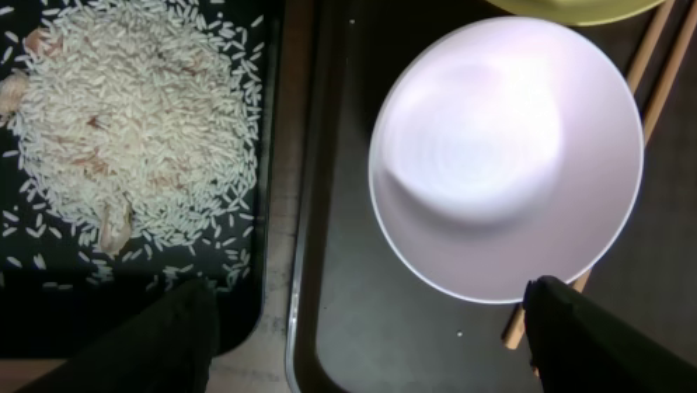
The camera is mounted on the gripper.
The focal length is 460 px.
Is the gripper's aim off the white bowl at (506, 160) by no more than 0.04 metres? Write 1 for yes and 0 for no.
0

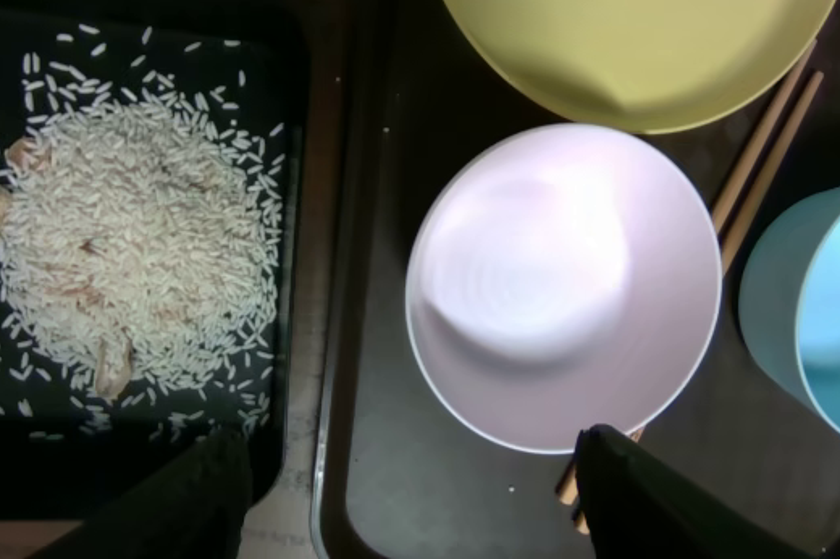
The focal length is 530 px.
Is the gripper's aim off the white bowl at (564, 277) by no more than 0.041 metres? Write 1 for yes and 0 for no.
0

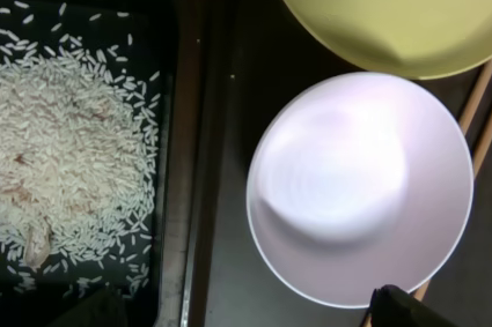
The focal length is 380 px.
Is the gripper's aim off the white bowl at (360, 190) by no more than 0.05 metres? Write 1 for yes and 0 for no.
0

